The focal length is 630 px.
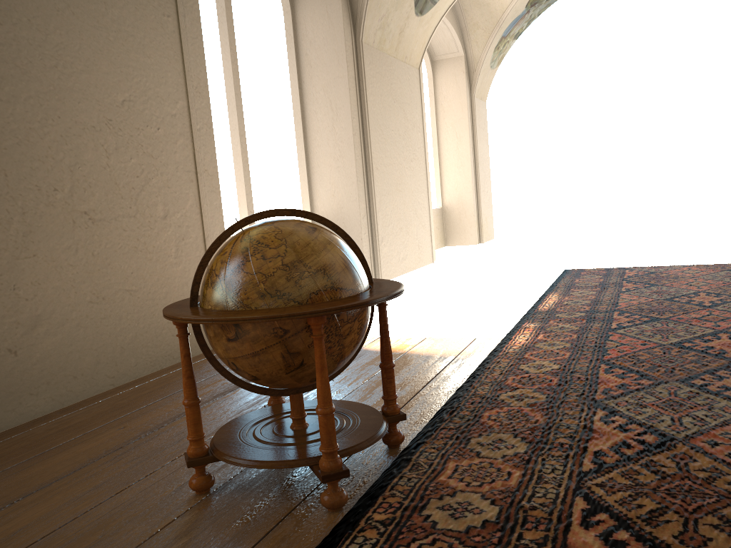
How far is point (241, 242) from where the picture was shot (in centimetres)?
315

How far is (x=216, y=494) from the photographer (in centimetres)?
329

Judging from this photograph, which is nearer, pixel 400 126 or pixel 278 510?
pixel 278 510

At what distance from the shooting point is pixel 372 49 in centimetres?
1124

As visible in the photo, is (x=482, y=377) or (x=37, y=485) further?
(x=482, y=377)

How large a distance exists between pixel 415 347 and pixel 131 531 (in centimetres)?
363

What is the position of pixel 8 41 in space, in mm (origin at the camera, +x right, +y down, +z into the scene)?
(-2698, -1854, 4789)

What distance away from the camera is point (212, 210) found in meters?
7.12

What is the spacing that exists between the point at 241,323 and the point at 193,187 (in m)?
4.09

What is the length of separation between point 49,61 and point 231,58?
14.0 ft

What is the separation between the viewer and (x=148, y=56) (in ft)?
20.1

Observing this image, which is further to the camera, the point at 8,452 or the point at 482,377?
the point at 482,377

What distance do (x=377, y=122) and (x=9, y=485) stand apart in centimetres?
906

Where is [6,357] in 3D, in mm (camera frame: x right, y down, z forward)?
(-2669, 529, 4699)

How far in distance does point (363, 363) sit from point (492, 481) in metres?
2.74

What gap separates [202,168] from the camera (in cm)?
696

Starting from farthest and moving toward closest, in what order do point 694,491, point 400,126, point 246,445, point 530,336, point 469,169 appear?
point 469,169
point 400,126
point 530,336
point 246,445
point 694,491

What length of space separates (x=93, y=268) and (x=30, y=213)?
0.73m

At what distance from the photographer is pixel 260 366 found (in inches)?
122

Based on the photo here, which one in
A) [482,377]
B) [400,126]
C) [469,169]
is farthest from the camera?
[469,169]

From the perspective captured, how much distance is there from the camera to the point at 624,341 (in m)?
5.62

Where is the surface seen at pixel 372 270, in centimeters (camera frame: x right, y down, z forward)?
(13, -28, 1120)

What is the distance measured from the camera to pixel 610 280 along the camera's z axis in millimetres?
9229
